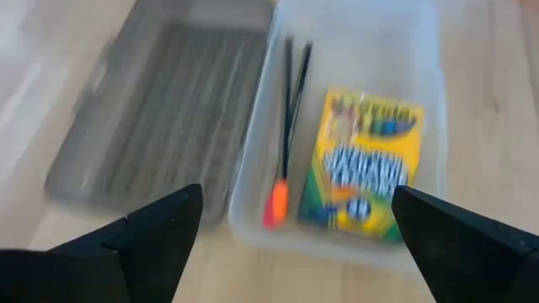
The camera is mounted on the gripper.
find the forward offset of the green-and-yellow crayon box at 367,148 from the fingertips along the tool axis
(A) 0.073 meters (B) 0.151 meters (C) 0.314 meters
A
Sideways move to line up with the green-and-yellow crayon box at 367,148, please.
(A) 0.052 meters to the left (B) 0.052 meters to the right
B
